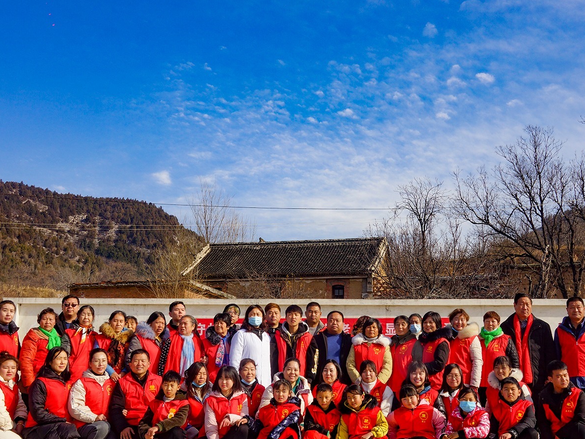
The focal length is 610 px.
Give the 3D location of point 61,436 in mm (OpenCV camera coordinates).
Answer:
(-2308, 2172, 6192)

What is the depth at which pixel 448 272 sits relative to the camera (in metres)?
20.9

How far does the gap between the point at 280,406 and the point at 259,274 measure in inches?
1005

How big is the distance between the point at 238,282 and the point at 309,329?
24484mm

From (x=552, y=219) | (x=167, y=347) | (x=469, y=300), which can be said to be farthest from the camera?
(x=552, y=219)

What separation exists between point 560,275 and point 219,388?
21.4 meters

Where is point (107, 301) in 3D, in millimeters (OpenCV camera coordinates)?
(-3480, 1559, 11665)

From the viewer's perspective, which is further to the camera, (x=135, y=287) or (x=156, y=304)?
(x=135, y=287)

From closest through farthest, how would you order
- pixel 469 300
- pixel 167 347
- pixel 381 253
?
1. pixel 167 347
2. pixel 469 300
3. pixel 381 253

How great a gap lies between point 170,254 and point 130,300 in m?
18.0

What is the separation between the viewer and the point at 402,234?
22399 millimetres

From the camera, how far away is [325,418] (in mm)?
6386

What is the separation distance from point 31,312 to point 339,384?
291 inches

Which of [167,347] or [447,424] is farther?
[167,347]

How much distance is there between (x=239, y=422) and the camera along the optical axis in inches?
248

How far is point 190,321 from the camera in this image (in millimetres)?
7546

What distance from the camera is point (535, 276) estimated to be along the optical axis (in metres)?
25.4

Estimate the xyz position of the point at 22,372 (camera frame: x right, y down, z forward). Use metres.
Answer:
(-2.91, 1.66, 6.70)

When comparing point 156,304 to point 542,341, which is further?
point 156,304

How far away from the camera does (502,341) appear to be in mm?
6871

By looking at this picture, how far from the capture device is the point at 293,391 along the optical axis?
6570 mm

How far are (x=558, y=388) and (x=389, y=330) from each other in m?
4.82

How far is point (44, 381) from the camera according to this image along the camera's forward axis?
6.42m
